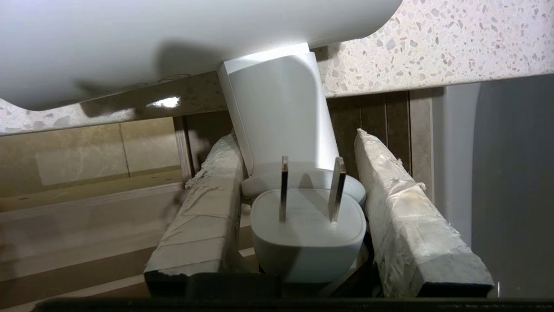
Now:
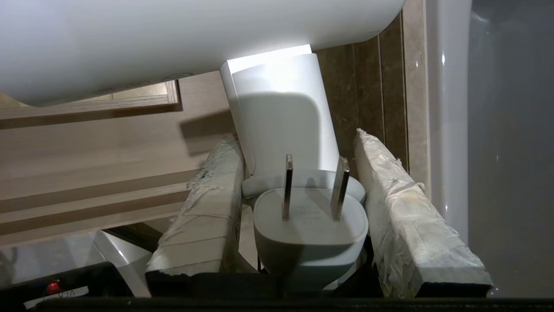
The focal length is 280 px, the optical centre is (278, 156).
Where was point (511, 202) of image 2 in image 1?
[516, 279]
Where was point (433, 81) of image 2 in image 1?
[441, 176]
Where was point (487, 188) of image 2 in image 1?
[492, 270]
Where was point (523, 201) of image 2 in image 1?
[527, 277]
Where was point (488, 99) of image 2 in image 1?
[494, 188]
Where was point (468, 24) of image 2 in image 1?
[476, 121]
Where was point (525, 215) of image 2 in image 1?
[529, 290]
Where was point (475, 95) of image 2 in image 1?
[482, 186]
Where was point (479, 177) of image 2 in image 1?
[485, 260]
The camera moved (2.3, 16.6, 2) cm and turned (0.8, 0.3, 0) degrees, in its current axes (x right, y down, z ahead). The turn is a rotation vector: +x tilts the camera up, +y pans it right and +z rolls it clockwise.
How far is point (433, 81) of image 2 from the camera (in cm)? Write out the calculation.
In image 1: (441, 176)
Lens distortion: small
With the camera's turn undone = (441, 176) rotated by (-0.8, -0.3, 0) degrees = (439, 180)
Disparity in y = 180 - 81 = 99 px
Pixels from centre = 180 - 156 = 24 px
Depth = (focal length × move down - pixels from centre × move ahead) / disparity = (280 × 16.6 - 24 × 2) / 99 = (4648 - 48) / 99 = 4600 / 99 = 46.5 cm
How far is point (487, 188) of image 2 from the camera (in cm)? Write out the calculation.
In image 1: (492, 270)
Lens distortion: small
With the camera's turn undone = (492, 270) rotated by (-0.8, -0.3, 0) degrees = (491, 274)
Disparity in y = 274 - 188 = 86 px
Pixels from centre = 274 - 156 = 118 px
Depth = (focal length × move down - pixels from centre × move ahead) / disparity = (280 × 16.6 - 118 × 2) / 86 = (4648 - 236) / 86 = 4412 / 86 = 51.3 cm
